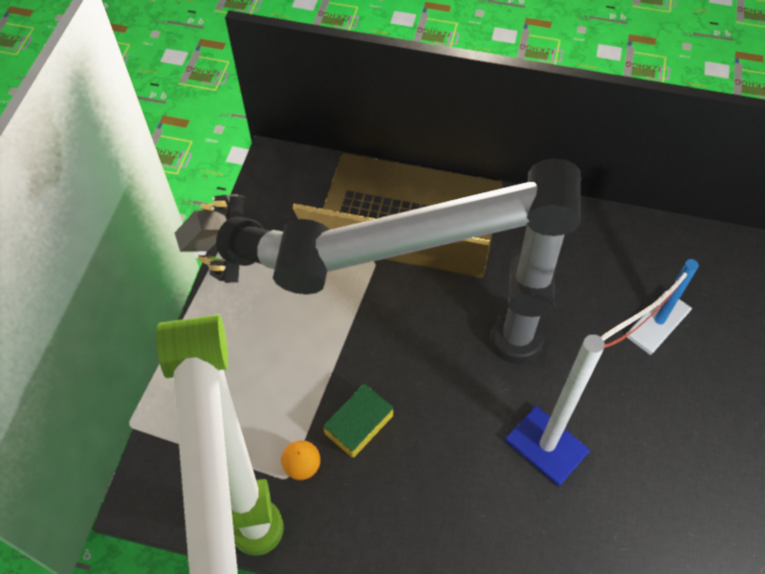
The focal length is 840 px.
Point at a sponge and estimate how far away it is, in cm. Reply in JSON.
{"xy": [359, 420], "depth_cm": 139.8}
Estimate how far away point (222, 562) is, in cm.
86.5
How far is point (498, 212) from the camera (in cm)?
111.9
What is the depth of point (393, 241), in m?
1.13
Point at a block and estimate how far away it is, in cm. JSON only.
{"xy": [199, 231], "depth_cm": 129.6}
